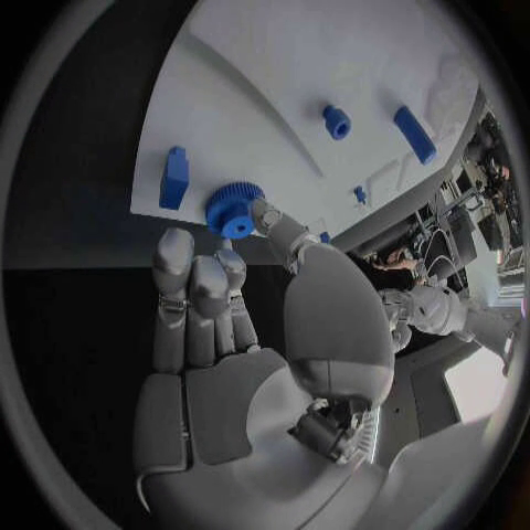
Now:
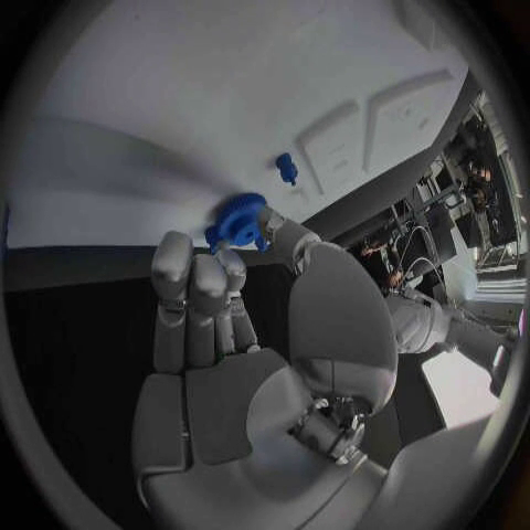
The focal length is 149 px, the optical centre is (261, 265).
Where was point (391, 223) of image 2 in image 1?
[416, 228]
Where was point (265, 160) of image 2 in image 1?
[349, 189]
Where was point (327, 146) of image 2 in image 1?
[380, 182]
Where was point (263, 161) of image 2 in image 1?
[348, 190]
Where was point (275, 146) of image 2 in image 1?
[357, 182]
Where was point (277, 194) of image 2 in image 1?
[346, 208]
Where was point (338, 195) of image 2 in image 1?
[377, 207]
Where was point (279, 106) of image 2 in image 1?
[366, 166]
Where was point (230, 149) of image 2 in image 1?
[339, 183]
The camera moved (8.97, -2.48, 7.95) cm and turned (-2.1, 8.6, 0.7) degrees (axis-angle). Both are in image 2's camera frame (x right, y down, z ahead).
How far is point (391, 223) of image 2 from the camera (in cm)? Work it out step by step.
Same point in image 1: (416, 228)
Lens distortion: too large to triangulate
Estimated depth: about 101.8 cm
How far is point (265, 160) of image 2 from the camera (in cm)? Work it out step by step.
Same point in image 1: (349, 189)
Lens distortion: too large to triangulate
Estimated depth: about 10.6 cm
